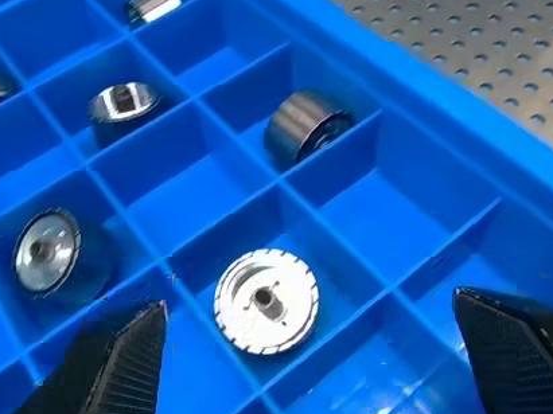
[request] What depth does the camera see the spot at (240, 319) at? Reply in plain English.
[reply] About 19.2 cm.
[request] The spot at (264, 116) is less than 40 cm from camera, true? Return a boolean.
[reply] True
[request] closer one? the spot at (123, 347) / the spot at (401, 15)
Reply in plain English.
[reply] It looks like the spot at (123, 347) is nearer.
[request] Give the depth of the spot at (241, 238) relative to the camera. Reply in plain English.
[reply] Roughly 20.7 cm.
